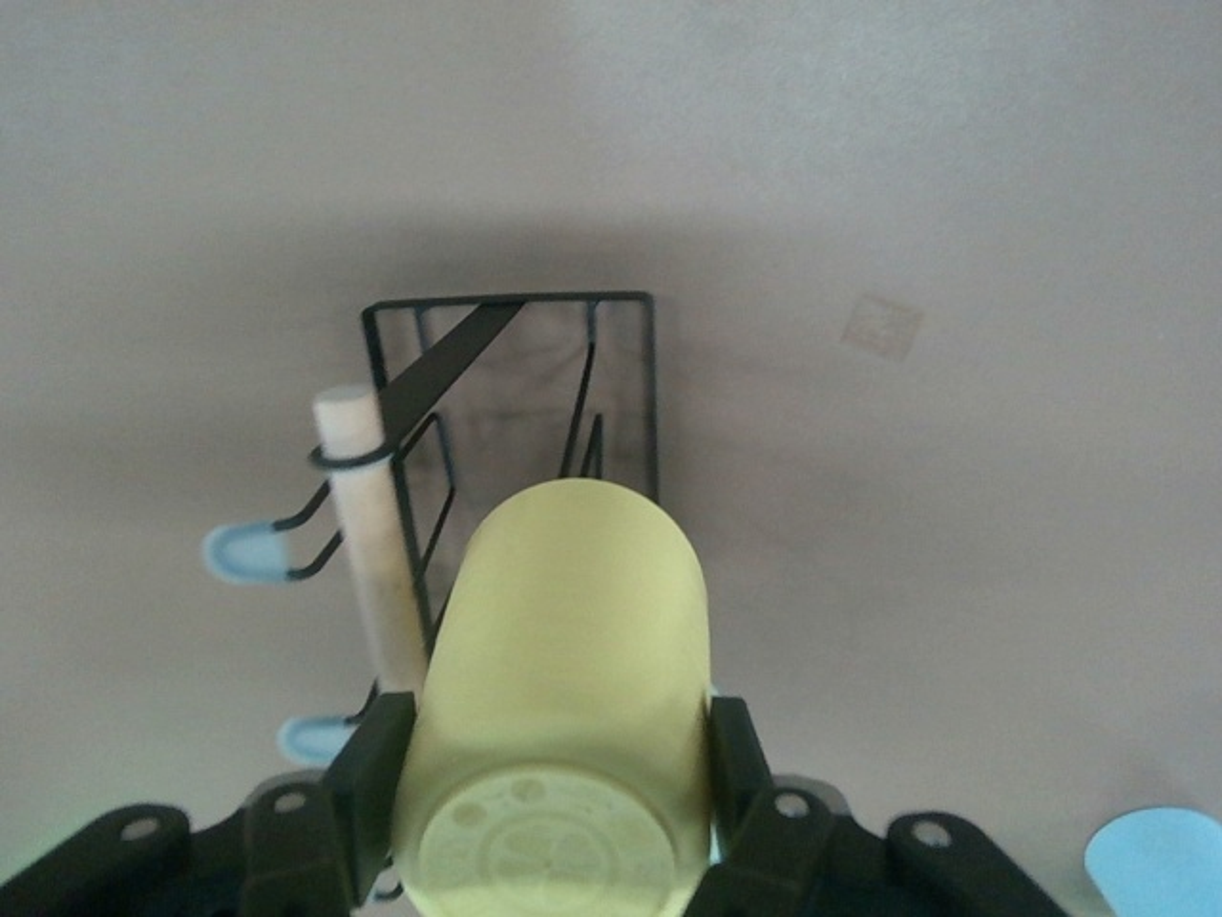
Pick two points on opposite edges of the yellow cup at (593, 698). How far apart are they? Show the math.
Real size ≈ 5.6 cm
Edges: (421, 698), (707, 698)
Apparent size = 707 - 421 = 286 px
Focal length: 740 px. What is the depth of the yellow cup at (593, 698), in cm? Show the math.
Depth = focal length * real size / apparent size = 740 * 5.6 / 286 = 14.5 cm
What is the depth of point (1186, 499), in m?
0.337
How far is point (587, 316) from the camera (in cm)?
32.7
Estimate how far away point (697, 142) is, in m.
0.296
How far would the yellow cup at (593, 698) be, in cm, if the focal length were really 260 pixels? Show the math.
Depth = focal length * real size / apparent size = 260 * 5.6 / 286 = 5.1 cm
